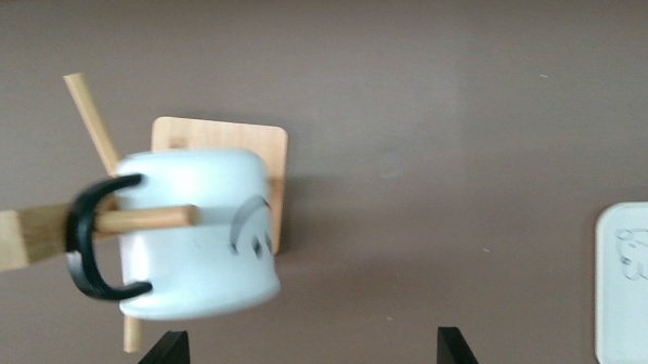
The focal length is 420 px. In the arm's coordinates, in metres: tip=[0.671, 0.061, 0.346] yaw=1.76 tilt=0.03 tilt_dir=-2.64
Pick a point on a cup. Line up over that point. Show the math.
Cup: pixel (210, 268)
Going straight down, the gripper lands at: (336, 212)
Gap right in the picture ~ -0.061 m
Gap up in the picture ~ 0.012 m, after correcting for the viewing angle (in raw pixels, the point is below the landing spot)
Picture right, in the arm's axes = (cos(yaw), sin(yaw)) = (cos(1.76), sin(1.76)) = (-0.188, 0.982)
Picture up, in the arm's axes = (-sin(yaw), cos(yaw)) = (-0.982, -0.188)
Move = gap right * picture right + gap up * picture up = -0.061 * (-0.188, 0.982) + 0.012 * (-0.982, -0.188) = (0.000, -0.062) m
New position = tip + move = (0.671, 0.061) + (0.000, -0.062) = (0.671, -0.001) m
Distance to move = sqrt(0.000**2 + (-0.062)**2) = 0.062 m
Already lined up (within 0.02 m)? 0.062 >= 0.02, so no
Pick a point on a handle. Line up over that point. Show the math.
Handle: pixel (82, 267)
Going straight down, the gripper lands at: (336, 212)
Gap right in the picture ~ -0.111 m
Gap up in the picture ~ 0.021 m, after correcting for the viewing angle (in raw pixels, the point is below the landing spot)
Picture right, in the arm's axes = (cos(yaw), sin(yaw)) = (cos(1.76), sin(1.76)) = (-0.188, 0.982)
Picture up, in the arm's axes = (-sin(yaw), cos(yaw)) = (-0.982, -0.188)
Move = gap right * picture right + gap up * picture up = -0.111 * (-0.188, 0.982) + 0.021 * (-0.982, -0.188) = (0.000, -0.113) m
New position = tip + move = (0.671, 0.061) + (0.000, -0.113) = (0.671, -0.052) m
Distance to move = sqrt(0.000**2 + (-0.113)**2) = 0.113 m
Already lined up (within 0.02 m)? 0.113 >= 0.02, so no
